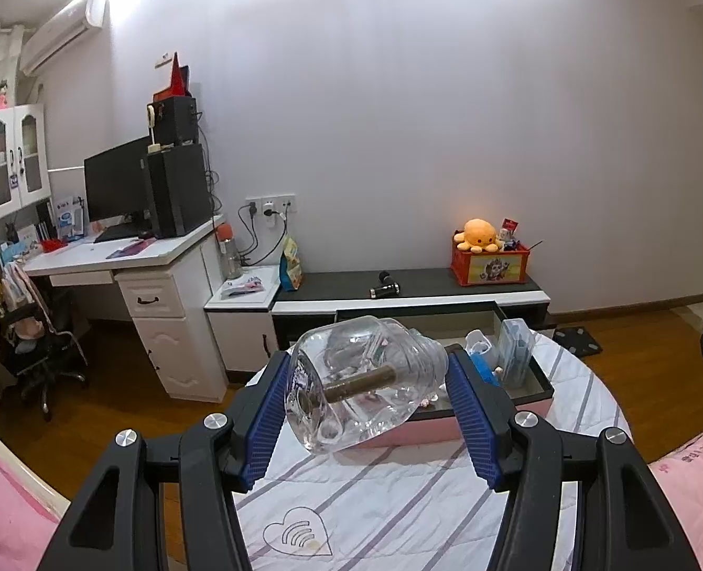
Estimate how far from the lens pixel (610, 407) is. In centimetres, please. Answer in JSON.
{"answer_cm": 32.5}

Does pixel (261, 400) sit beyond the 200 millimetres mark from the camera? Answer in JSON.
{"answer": false}

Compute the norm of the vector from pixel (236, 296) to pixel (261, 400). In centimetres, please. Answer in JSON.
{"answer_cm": 130.0}

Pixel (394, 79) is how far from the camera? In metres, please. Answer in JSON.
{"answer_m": 1.163}

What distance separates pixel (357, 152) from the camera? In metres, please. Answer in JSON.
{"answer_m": 1.316}

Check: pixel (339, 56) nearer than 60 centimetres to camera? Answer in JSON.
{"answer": false}

